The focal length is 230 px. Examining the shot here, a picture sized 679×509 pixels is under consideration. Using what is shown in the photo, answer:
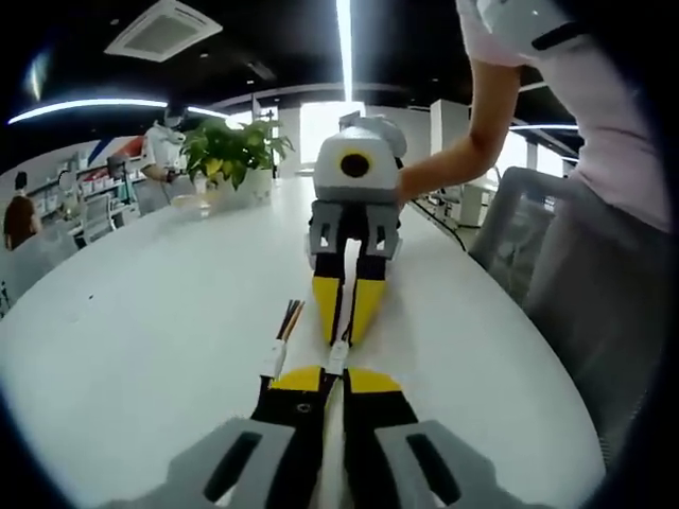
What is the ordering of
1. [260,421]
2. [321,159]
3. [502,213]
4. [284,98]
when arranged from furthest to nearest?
[284,98]
[502,213]
[321,159]
[260,421]

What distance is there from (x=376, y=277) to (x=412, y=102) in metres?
5.646

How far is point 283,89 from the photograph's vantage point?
3732 mm

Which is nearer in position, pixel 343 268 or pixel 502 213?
pixel 343 268

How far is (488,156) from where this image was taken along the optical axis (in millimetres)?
278

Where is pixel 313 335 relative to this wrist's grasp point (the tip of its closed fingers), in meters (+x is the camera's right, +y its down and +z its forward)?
(-0.018, 0.009, 0.051)

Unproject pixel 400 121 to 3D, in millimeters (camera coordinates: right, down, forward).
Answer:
(1487, -3390, 4447)

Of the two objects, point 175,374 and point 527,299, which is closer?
point 175,374

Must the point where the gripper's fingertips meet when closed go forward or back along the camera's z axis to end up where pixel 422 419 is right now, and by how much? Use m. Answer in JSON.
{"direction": "back", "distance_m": 0.021}

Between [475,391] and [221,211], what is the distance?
744 millimetres

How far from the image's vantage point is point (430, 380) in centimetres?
13.1

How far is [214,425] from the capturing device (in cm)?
9.4

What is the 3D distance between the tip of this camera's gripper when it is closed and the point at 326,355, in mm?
37

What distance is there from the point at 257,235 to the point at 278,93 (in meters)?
5.256

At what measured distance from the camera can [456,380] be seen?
0.127 meters

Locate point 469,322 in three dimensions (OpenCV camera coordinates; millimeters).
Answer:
(124, 57, 181)

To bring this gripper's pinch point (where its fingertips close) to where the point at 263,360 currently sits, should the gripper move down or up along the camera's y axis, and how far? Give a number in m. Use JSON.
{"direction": "down", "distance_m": 0.022}

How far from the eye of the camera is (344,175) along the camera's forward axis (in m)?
0.181

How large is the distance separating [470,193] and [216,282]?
12.645 ft

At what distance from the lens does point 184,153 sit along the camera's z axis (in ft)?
1.825

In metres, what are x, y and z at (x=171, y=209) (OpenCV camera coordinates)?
(-0.799, -0.256, 0.832)

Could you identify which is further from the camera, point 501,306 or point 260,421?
point 501,306

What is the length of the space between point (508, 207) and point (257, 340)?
36.8cm

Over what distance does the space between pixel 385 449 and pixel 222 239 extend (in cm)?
43.5

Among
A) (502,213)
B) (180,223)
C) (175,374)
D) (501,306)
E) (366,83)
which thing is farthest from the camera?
(366,83)

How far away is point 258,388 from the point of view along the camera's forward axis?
126 millimetres

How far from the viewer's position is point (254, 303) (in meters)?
0.213
